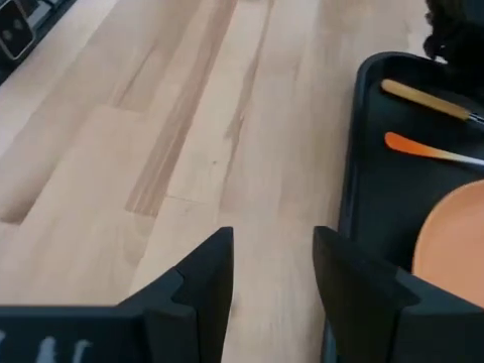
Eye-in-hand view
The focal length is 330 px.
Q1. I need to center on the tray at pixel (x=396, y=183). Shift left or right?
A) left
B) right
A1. B

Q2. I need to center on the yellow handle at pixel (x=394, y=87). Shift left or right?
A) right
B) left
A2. A

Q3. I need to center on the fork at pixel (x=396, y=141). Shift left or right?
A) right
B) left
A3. A

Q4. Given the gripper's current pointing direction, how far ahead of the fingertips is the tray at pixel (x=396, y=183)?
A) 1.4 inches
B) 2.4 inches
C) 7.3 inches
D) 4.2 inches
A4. C

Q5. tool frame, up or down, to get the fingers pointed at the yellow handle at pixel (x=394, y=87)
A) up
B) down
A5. A

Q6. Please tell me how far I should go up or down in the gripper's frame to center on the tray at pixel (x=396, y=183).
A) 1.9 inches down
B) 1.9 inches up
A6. A

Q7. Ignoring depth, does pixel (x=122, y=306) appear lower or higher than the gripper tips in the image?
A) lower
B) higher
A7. A

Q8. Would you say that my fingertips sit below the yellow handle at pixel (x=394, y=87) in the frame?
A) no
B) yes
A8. B

